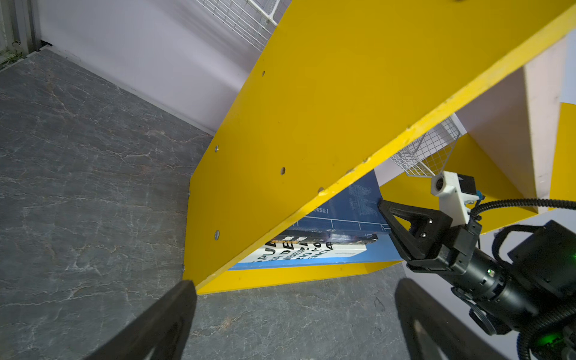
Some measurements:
Estimate depth: the surface at [424, 295]. [millimetres]
=> 80 mm
Next, the distance between the surface at [436, 56] and the surface at [88, 316]. [millimetres]
=> 395 mm
Estimate how far from the lens the surface at [436, 56] is. [millimetres]
=> 89 mm
Quick one: depth of the surface at [88, 316], in millimetres?
=> 237 mm
Who's farther from the camera here, the surface at [386, 18] or the surface at [401, 207]?
=> The surface at [401, 207]
Please tell me the depth of the surface at [205, 22] as seen from the camera. [millimetres]
=> 372 mm
So how far away from us is the surface at [62, 297] in this picture, in millimetres?
=> 233 mm
